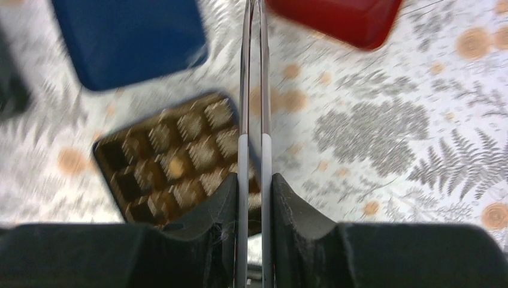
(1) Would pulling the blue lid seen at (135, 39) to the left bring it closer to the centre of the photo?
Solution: no
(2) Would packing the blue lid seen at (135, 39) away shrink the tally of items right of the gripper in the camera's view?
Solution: no
